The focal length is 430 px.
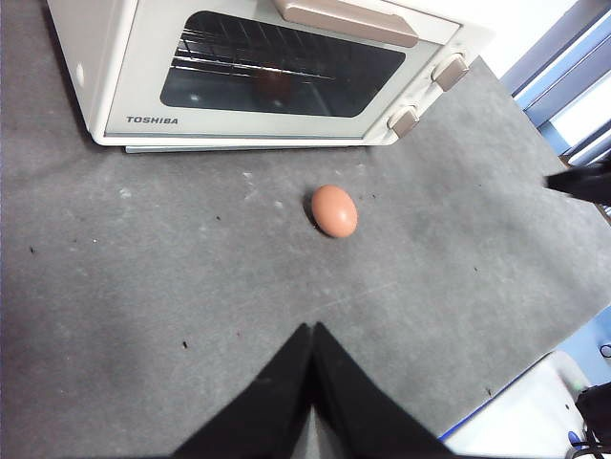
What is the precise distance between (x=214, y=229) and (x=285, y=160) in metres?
0.140

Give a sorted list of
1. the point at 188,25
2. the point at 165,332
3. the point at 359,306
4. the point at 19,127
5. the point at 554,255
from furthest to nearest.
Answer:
the point at 554,255 > the point at 359,306 > the point at 19,127 > the point at 165,332 > the point at 188,25

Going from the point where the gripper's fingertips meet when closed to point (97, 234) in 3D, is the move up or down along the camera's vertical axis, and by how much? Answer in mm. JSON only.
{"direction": "up", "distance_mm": 26}

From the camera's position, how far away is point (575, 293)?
2.197 feet

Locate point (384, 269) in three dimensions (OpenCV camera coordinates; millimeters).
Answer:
(79, 43, 477)

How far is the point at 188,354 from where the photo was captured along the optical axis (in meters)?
0.319

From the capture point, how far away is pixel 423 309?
1.558ft

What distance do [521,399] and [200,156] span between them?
430mm

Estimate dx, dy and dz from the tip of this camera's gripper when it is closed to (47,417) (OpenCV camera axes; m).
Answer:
(-0.158, 0.081, 0.133)

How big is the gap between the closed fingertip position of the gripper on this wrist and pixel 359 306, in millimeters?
314

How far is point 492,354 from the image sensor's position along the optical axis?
0.493 m

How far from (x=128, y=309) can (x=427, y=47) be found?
0.349 m

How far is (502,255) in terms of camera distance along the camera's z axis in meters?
0.619

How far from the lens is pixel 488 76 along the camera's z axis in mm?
1003

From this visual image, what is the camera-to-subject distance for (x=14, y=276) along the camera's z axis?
0.288 metres

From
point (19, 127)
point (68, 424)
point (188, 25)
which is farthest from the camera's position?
point (19, 127)

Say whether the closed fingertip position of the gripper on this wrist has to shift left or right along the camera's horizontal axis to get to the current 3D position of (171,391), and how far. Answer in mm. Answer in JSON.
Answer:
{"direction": "left", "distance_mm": 98}

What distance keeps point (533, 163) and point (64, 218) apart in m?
0.830

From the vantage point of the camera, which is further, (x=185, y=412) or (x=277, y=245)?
(x=277, y=245)

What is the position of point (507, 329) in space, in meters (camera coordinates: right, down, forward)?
(0.238, 0.122, 0.534)

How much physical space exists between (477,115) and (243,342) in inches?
27.50

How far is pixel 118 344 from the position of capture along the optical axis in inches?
11.74

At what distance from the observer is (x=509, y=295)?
1.887 ft

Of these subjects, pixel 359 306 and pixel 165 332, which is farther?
pixel 359 306

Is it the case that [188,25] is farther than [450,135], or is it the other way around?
[450,135]

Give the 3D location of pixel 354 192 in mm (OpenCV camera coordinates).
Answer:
(51, -45, 522)
